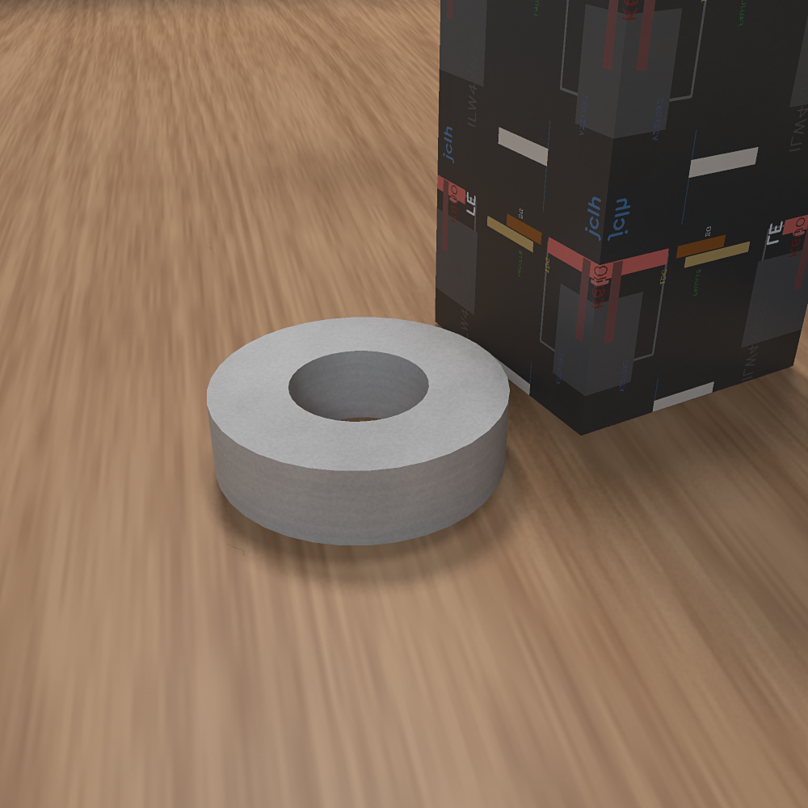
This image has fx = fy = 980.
Operator: Work out how far pixel 476,90 is from the camera's viewpoint. Measure in centimetres. Return JSON.
Robot: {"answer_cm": 24.1}
Operator: If you measured from the camera, how much farther would pixel 775,429 be than pixel 637,65, in centimetres? Return JSON.
Robot: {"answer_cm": 4.7}
Operator: Is pixel 64,644 farther from the camera than pixel 425,258, or is it the other way around? Return JSON.
Robot: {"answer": "pixel 425,258"}
Operator: Tell me the distance from the camera to pixel 488,253. Measure in centimetres. Return JSON.
Robot: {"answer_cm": 25.5}
Operator: pixel 507,509 further than 40 cm from cam
Return JSON.
Robot: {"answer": false}
Operator: What's the length of the vector from pixel 64,644 to pixel 488,253, in centimetres? Return JSON.
Robot: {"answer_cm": 14.0}
